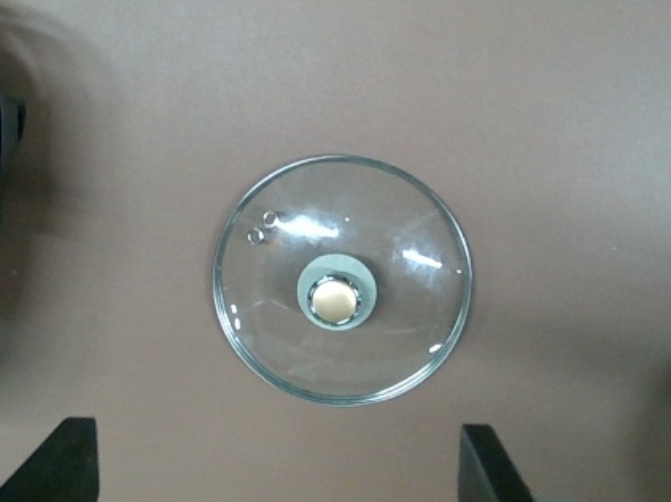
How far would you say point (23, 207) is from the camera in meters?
0.58

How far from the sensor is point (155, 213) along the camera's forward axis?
22.82 inches

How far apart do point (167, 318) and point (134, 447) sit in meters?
0.14

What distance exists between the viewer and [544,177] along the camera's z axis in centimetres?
55.4

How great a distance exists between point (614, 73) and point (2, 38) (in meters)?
0.55

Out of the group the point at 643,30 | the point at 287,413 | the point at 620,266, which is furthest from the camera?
the point at 287,413

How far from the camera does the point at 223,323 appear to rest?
0.59 meters

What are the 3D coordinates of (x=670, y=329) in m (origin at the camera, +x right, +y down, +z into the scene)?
(0.308, 0.072, 0.577)

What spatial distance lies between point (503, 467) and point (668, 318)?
1.707ft

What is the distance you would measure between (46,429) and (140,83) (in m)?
0.37

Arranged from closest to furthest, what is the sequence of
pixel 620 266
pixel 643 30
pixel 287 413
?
pixel 643 30 → pixel 620 266 → pixel 287 413

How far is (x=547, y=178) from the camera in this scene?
55.4 centimetres

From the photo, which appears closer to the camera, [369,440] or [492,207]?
[492,207]

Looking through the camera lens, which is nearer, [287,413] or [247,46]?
[247,46]

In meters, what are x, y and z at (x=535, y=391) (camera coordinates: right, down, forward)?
(0.189, 0.133, 0.596)

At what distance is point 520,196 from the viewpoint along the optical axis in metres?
0.56

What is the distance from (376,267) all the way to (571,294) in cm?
18.2

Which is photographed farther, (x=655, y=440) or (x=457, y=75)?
(x=655, y=440)

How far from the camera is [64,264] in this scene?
0.59 m

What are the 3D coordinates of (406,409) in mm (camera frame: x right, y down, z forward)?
(68, 153, 607)

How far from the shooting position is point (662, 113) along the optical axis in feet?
1.76

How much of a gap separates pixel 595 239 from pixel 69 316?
19.97 inches

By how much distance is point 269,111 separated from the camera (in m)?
0.56
